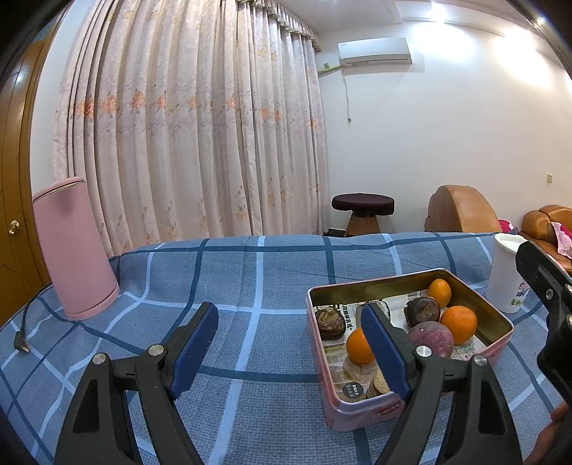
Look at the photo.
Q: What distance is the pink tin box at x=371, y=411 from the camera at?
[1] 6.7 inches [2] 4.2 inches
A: 2
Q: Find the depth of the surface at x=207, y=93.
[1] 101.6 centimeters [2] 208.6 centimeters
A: 1
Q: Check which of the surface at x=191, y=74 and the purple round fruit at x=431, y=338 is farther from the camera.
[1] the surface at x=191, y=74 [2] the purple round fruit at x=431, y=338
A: 1
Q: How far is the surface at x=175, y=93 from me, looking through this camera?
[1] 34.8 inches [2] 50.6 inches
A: 1
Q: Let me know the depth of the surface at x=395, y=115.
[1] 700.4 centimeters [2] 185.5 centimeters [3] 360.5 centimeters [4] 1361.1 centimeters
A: 2
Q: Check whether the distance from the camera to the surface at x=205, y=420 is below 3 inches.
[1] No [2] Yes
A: 1
